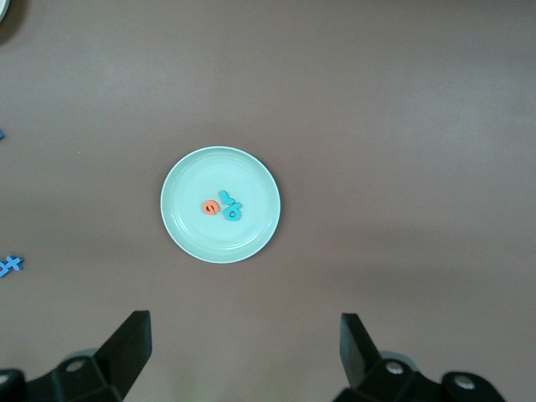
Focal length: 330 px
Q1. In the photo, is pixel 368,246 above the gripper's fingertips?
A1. Yes.

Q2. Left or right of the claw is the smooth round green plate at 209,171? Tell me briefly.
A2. Left.

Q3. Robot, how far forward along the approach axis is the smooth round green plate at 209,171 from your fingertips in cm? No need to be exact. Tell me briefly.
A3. About 39 centimetres along the axis.

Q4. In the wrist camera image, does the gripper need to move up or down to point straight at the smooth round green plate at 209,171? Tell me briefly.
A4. Up, in its own frame.

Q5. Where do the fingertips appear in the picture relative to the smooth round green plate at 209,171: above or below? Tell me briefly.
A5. In the picture, the fingertips are below the smooth round green plate at 209,171.

